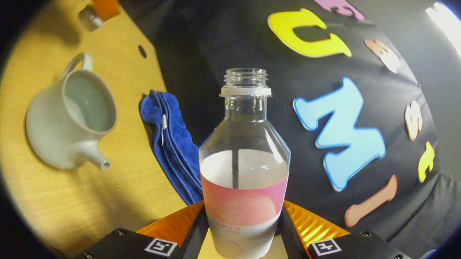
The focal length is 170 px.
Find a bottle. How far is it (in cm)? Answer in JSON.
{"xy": [243, 153], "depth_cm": 9.1}
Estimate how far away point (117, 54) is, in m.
0.278
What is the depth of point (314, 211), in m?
0.452
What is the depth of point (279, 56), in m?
0.523
